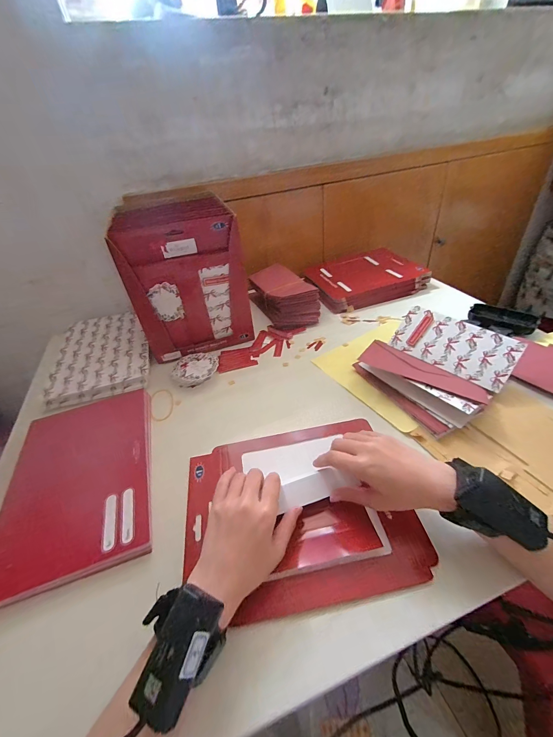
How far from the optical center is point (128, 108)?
1.886ft

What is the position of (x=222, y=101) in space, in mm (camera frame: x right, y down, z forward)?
(-109, -543, 611)

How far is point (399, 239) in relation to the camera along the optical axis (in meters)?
0.925

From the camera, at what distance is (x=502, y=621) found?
0.449 m

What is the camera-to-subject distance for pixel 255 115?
63.8 centimetres

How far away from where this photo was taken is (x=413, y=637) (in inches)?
11.63

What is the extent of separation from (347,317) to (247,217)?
1.175 ft

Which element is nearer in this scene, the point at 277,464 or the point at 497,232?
the point at 277,464

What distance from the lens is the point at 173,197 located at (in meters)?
0.651

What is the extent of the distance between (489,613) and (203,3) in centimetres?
134.1

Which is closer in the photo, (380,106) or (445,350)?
(445,350)

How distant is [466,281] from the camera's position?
1.326m

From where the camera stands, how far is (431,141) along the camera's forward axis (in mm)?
789

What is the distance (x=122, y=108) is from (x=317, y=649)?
0.886 metres

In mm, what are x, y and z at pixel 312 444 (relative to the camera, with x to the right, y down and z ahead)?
(50, 105, 413)

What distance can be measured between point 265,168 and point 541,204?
1062mm

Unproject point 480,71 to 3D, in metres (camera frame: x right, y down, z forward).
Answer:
(0.522, -0.762, 0.769)

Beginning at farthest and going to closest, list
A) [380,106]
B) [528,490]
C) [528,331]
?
[380,106], [528,331], [528,490]

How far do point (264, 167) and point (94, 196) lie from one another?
14.78 inches

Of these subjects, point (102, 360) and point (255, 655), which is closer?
point (255, 655)

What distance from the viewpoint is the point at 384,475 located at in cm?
30.2

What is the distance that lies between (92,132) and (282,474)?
2.357 ft

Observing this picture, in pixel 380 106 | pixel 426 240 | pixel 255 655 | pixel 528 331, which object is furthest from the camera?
pixel 426 240
